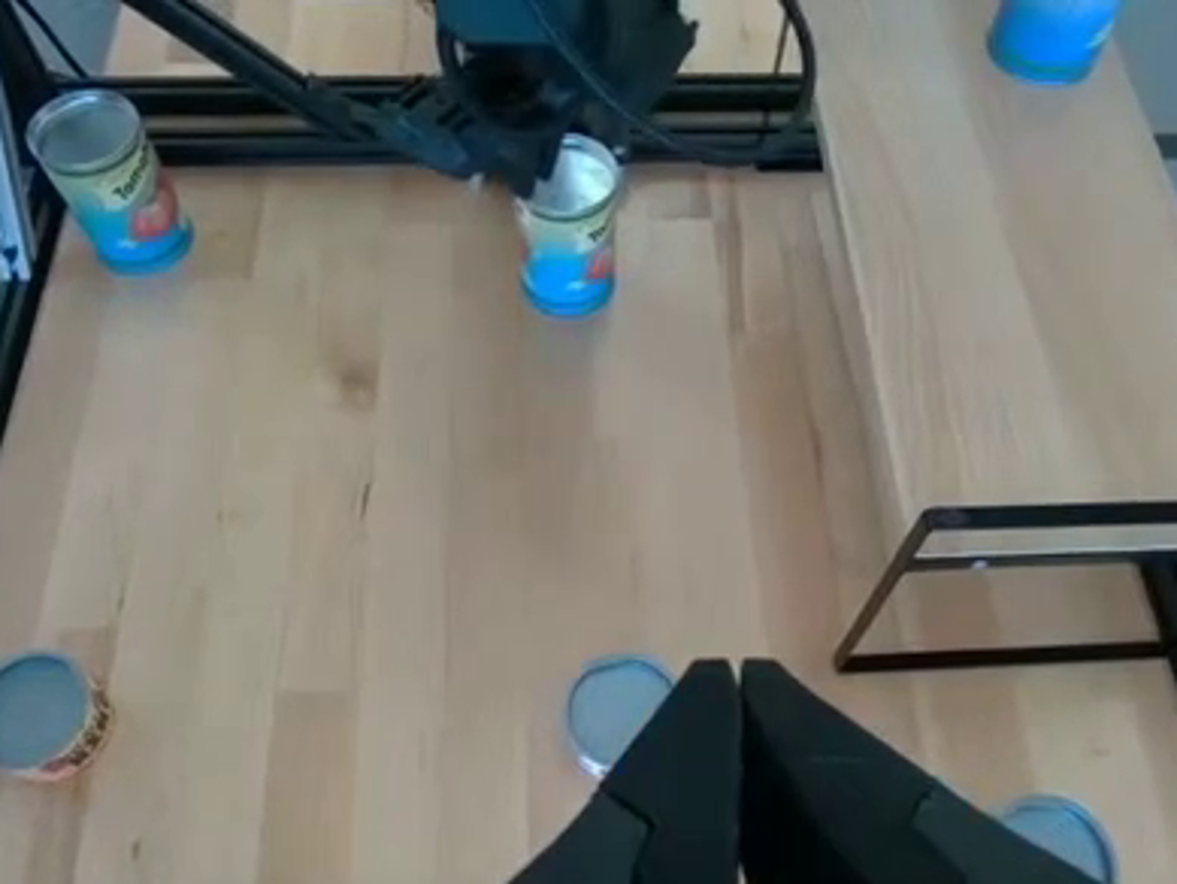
Width of the blue-labelled can at (89,140) greater than 26 mm? Answer yes or no. yes
Depth reading at the blue-labelled can at (89,140)? No need to be exact. Use a full sentence. The distance between the lens and the blue-labelled can at (89,140) is 612 mm.
